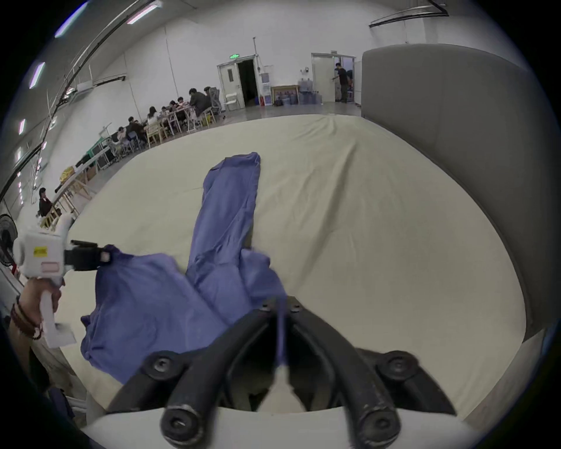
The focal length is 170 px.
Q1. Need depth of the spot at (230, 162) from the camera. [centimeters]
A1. Approx. 45.7 centimeters.

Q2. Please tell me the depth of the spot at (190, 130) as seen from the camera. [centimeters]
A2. Approx. 391.0 centimeters.

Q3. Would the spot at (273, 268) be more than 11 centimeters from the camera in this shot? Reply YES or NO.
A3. YES.

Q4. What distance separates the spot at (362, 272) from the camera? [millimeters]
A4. Approx. 216 millimeters.

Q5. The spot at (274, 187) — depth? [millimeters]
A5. Approx. 380 millimeters.

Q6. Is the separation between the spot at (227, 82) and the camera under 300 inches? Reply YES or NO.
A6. YES.

